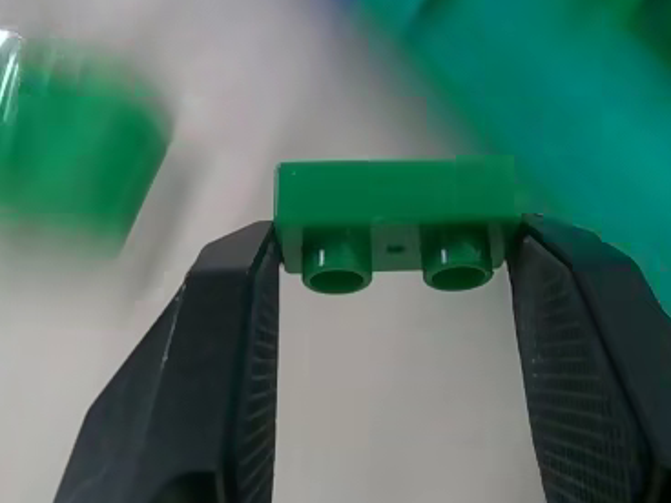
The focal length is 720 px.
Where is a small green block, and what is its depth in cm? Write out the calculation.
Location: (354, 219)
Opposite edges: (276, 229), (520, 222)
Apparent size = sqrt((520 - 276)^2 + (229 - 222)^2) = 244 px
Real size: about 3.2 cm
Distance = focal length * real size / apparent size = 720 * 3.2 / 244 = 9.4 cm
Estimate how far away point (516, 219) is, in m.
0.093
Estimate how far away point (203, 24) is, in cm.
20.9
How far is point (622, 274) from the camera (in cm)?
7.5
